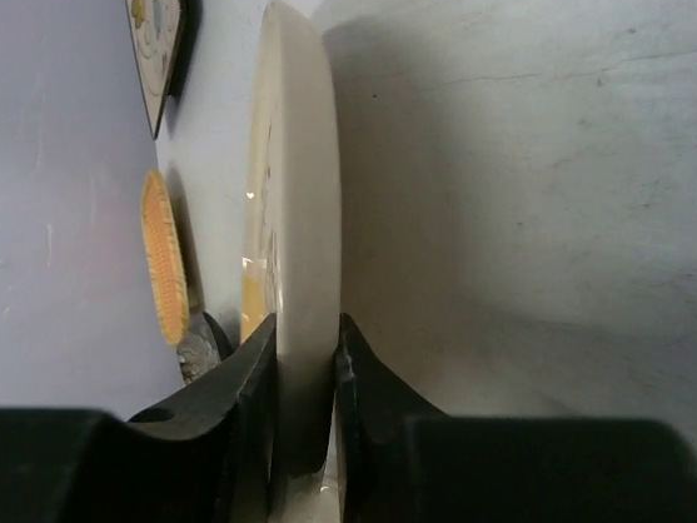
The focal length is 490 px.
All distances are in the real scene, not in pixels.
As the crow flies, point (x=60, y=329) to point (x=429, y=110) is twenty-six inches.
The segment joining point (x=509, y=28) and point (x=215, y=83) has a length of eleven inches.
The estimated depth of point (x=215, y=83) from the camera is fourteen inches.
